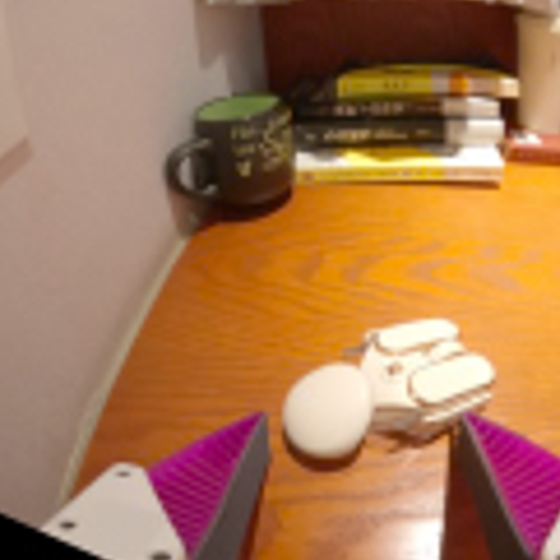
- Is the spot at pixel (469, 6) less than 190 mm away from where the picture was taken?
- no
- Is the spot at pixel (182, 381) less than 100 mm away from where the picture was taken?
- no
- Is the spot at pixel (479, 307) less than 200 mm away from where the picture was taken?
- no
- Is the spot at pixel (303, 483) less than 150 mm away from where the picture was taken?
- no
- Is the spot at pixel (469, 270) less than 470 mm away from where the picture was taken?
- yes
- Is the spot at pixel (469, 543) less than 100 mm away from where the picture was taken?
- no
